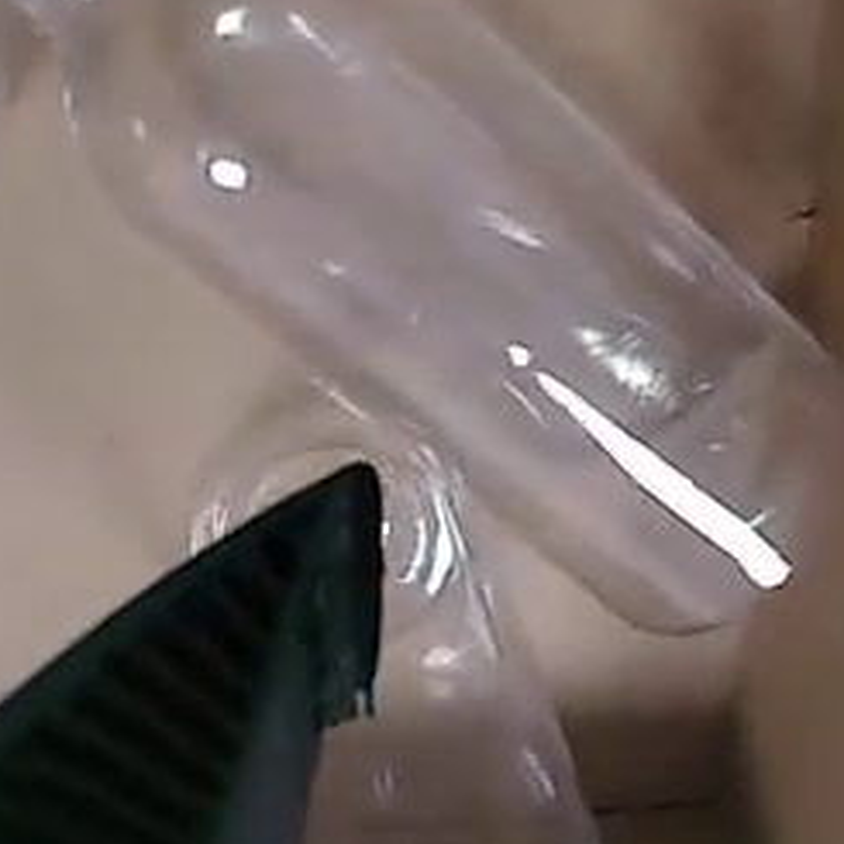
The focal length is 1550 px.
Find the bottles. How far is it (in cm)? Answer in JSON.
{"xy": [439, 266], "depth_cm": 20.5}
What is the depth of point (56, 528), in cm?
21.5
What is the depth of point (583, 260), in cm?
20.8
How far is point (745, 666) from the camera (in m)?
0.244
